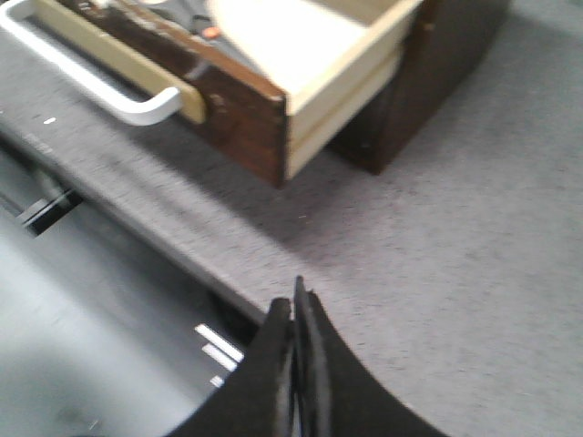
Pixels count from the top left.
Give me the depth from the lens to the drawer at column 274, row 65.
About 345 millimeters.
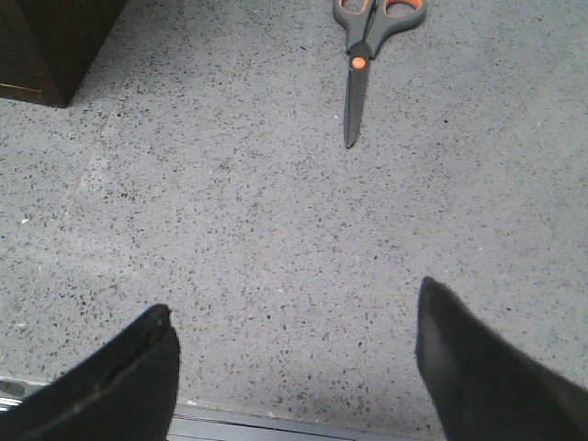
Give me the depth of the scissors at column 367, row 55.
About 354 millimeters.
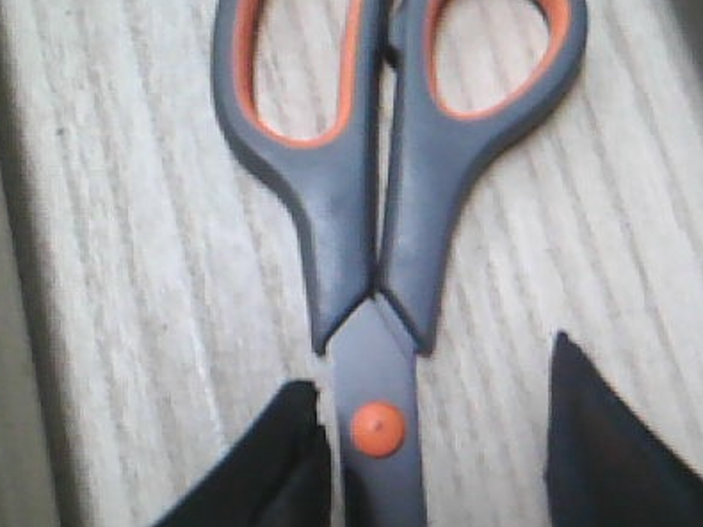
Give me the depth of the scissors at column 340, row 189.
About 174 millimeters.
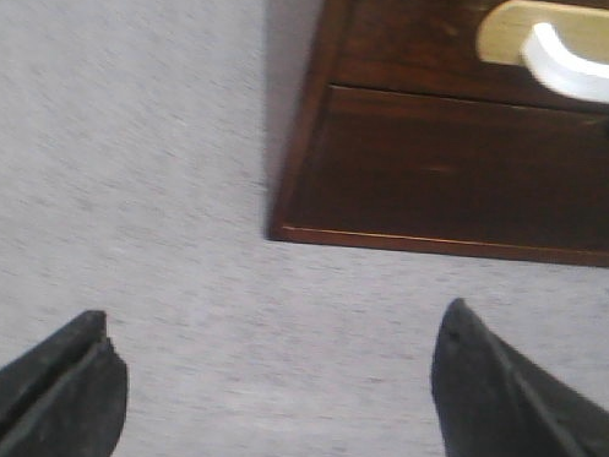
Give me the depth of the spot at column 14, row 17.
About 444 millimeters.
